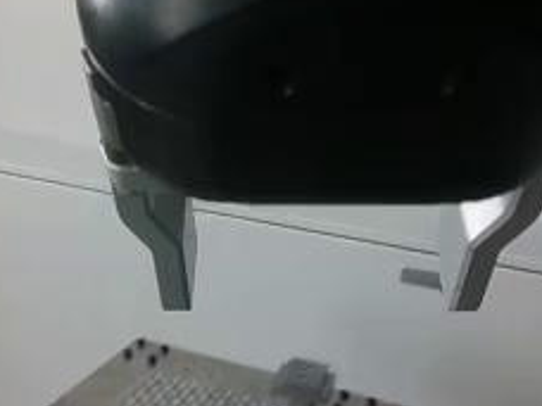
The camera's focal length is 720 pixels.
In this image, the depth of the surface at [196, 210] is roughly 1.26 metres.
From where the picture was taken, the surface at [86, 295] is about 1.40 metres away.
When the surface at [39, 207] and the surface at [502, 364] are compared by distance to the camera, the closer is the surface at [502, 364].
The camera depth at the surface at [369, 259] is 1.17 metres.
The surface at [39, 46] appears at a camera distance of 1.59 metres.
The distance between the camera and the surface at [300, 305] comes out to 1.23 metres.
